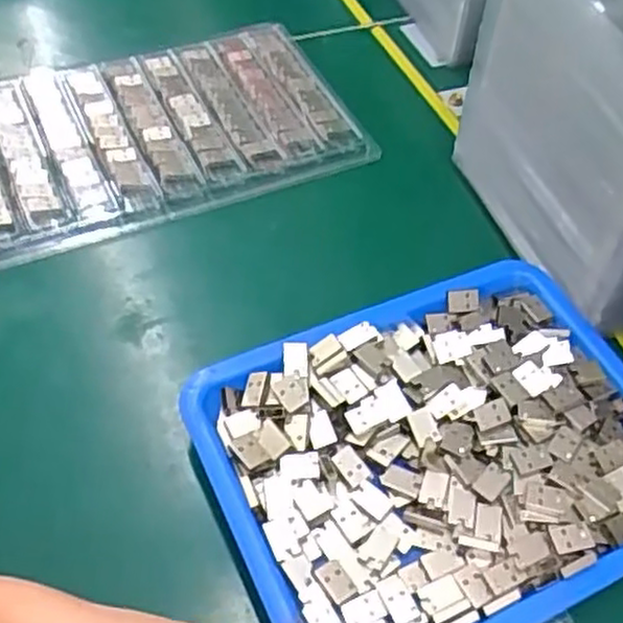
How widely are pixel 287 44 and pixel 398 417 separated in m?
0.341

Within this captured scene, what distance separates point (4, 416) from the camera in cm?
39.7

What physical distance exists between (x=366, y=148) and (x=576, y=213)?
17.0cm

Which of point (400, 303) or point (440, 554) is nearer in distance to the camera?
point (440, 554)

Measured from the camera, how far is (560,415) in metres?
0.364

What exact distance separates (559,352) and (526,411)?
1.79 inches

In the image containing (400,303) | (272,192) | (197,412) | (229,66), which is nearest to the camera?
(197,412)

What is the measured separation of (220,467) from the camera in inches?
13.97

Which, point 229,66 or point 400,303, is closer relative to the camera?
point 400,303

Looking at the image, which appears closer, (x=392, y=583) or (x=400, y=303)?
(x=392, y=583)

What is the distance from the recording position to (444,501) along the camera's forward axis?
0.356m

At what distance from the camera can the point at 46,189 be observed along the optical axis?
0.481 meters

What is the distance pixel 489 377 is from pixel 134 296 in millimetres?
205

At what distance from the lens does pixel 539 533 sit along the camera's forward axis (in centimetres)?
33.8

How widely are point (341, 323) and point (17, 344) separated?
0.175 m

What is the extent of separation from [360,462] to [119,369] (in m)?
0.140

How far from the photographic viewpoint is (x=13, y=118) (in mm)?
517

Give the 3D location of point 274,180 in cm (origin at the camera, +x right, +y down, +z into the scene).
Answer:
(-2.4, -8.7, 50.5)

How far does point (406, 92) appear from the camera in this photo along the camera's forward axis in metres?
0.583

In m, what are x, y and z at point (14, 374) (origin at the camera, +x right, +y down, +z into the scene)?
(-0.156, 0.033, 0.409)

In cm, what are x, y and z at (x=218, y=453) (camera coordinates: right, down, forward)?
(-4.3, 6.6, 36.0)

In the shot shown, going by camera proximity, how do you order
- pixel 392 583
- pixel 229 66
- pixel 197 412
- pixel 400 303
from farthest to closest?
pixel 229 66, pixel 400 303, pixel 197 412, pixel 392 583

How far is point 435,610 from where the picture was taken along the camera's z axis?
1.067 feet
